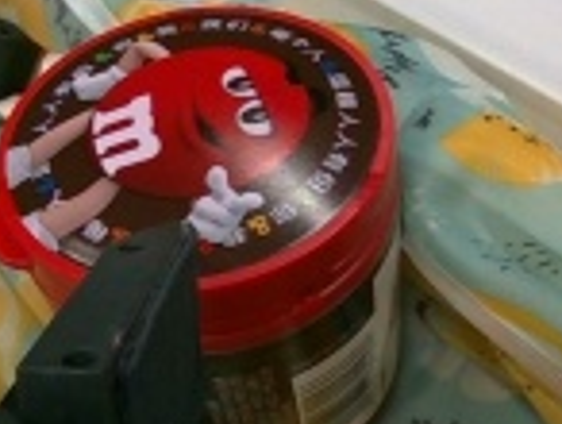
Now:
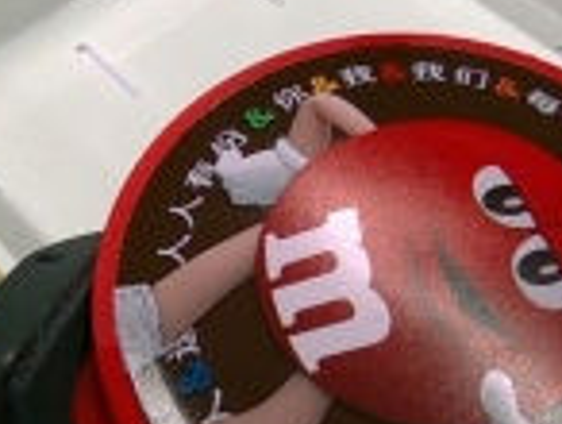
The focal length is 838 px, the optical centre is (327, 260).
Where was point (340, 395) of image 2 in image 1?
moved
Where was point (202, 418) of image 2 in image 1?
moved
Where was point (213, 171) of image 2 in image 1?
moved
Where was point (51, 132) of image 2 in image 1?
out of view
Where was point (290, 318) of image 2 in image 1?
moved
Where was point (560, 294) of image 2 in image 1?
moved
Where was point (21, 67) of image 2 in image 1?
out of view
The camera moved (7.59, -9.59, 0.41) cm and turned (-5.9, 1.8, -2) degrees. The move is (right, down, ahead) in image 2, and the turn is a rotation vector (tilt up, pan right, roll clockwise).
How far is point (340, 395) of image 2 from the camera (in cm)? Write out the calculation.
In image 1: it moved, so can't triangulate
Depth: about 8.1 cm
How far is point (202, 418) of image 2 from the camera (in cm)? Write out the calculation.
In image 1: it moved, so can't triangulate
Depth: about 8.1 cm
